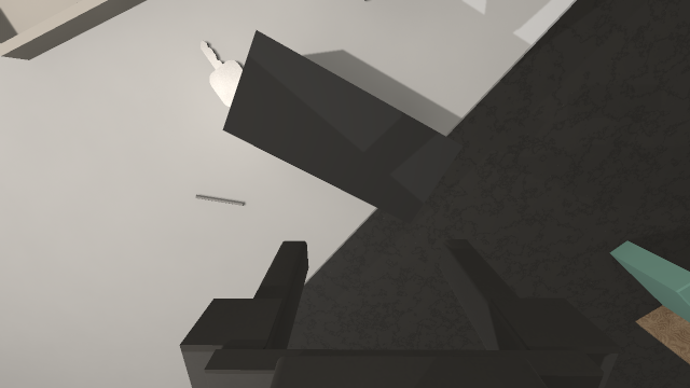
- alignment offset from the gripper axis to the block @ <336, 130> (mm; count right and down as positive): (-18, -53)
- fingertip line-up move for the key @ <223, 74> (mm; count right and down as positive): (-102, -88)
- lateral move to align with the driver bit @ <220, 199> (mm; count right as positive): -121
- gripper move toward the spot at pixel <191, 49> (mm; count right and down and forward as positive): (-124, -105, 97)
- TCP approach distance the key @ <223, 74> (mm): 93
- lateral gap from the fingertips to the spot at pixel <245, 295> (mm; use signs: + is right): -114
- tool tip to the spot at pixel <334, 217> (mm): 103
